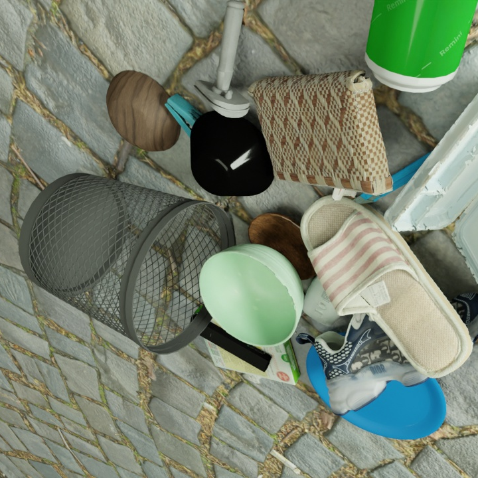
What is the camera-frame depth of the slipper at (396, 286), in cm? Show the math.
Edge pixels: (316, 201), (443, 376)
Real span across the view ≈ 25.8 cm
Span in the image = √((443 − 316)² + (376 − 201)²) = 216 px
Focal length ≈ 610 px
Depth = focal length × real span ÷ span in the image = 610 × 25.8 ÷ 216 = 72.9 cm
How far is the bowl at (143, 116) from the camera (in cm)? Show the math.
Edge pixels: (144, 73), (144, 150)
Real span across the view ≈ 10.4 cm
Span in the image = 150 − 73 = 77 px
Depth = focal length × real span ÷ span in the image = 610 × 10.4 ÷ 77 = 82.4 cm
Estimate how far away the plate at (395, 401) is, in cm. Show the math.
Edge pixels: (307, 376), (445, 412)
Real span across the view ≈ 21.9 cm
Span in the image = √((445 − 307)² + (412 − 376)²) = 143 px
Depth = focal length × real span ÷ span in the image = 610 × 21.9 ÷ 143 = 93.4 cm
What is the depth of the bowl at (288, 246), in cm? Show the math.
Edge pixels: (249, 226), (315, 275)
Real span across the view ≈ 11.4 cm
Span in the image = √((315 − 249)² + (275 − 226)²) = 82 px
Depth = focal length × real span ÷ span in the image = 610 × 11.4 ÷ 82 = 84.8 cm
